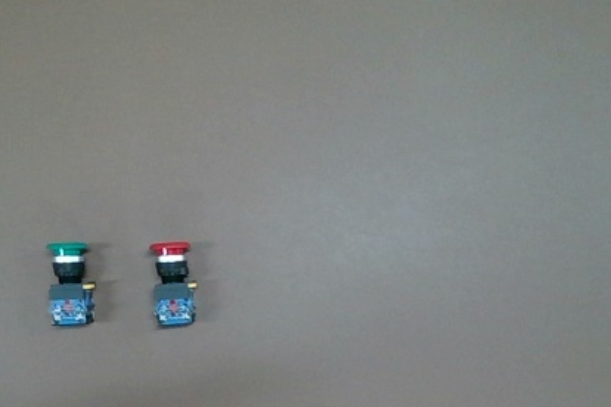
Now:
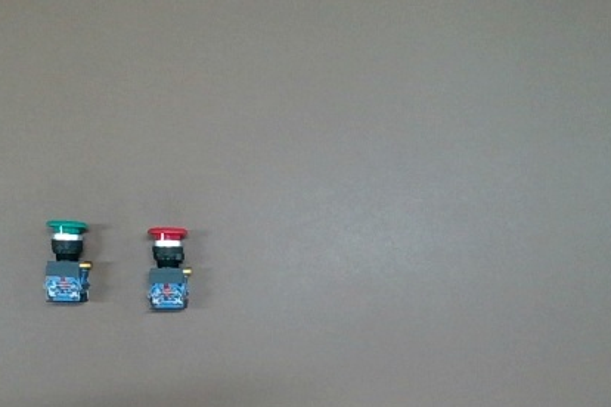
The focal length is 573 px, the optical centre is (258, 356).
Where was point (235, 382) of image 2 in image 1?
[249, 394]
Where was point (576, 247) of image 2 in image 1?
[588, 232]
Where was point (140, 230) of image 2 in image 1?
[142, 247]
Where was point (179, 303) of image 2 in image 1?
[186, 317]
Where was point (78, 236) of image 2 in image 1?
[80, 257]
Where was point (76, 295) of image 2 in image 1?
[81, 317]
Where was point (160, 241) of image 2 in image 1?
[162, 256]
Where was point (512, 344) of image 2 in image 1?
[529, 335]
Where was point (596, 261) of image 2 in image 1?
[610, 245]
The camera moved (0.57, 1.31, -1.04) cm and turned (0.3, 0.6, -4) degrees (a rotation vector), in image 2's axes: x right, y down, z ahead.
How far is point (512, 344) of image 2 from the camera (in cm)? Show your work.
In image 1: (529, 335)
Lens distortion: small
With the camera's turn undone = (529, 335) rotated by (-0.3, -0.6, 4) degrees = (522, 357)
Shift in y = 357 - 344 = 13 px
Pixels from centre = 357 - 356 = 1 px
Depth = (focal length · move down - pixels from centre · move ahead) / shift = (573 · 1.31 - 1 · (-1.04)) / 13 = (750.63 - (-1.04)) / 13 = 751.67 / 13 = 57.8 cm
